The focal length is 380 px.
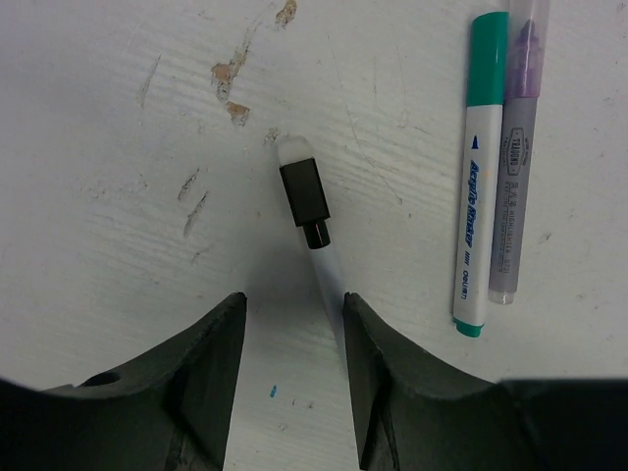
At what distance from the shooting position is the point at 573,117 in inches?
5.83

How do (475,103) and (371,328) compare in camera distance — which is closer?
(371,328)

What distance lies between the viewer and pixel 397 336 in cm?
10.4

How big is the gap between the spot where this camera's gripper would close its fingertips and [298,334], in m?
0.022

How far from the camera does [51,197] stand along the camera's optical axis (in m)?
0.142

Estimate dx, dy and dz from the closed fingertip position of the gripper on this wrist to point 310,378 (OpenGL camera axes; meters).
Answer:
(0.004, -0.037, -0.020)

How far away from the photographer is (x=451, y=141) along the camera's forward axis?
14.7 centimetres

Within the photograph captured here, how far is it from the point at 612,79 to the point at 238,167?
0.483ft

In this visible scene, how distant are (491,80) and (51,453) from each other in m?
0.150

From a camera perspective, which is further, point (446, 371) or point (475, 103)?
point (475, 103)

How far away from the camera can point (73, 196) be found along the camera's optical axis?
0.468ft

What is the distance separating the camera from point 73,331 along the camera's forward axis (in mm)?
156

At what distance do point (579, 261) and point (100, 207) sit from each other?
0.649ft

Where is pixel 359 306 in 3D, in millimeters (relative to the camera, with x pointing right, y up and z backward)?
(13, -23, -131)

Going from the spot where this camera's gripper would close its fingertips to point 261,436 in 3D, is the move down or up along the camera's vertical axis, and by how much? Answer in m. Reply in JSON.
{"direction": "down", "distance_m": 0.066}

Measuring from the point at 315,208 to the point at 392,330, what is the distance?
0.173 feet

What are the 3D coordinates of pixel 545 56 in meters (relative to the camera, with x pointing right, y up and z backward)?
(0.084, 0.068, -0.142)

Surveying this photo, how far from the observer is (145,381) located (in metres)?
0.072

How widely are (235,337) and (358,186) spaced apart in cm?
7.2

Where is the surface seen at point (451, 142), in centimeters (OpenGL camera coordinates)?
(5.1, 3.7, -14.7)

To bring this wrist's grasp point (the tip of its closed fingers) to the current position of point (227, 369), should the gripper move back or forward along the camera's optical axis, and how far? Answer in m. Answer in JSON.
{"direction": "back", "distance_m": 0.033}

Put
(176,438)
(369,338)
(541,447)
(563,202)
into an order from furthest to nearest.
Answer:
(563,202)
(369,338)
(176,438)
(541,447)

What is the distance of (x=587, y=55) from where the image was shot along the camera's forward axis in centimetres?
14.3

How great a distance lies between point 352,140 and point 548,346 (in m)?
0.129

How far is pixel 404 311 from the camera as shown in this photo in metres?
0.164

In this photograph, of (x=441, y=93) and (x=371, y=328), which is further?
(x=441, y=93)

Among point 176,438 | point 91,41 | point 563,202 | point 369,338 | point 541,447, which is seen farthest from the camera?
point 563,202
